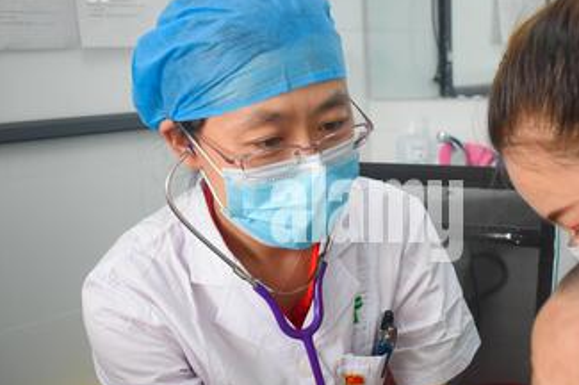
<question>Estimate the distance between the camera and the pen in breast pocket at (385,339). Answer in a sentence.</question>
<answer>The pen in breast pocket at (385,339) is at a depth of 1036 millimeters.</answer>
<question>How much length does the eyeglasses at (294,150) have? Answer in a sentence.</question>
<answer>The longest side of the eyeglasses at (294,150) is approximately 166 millimeters.</answer>
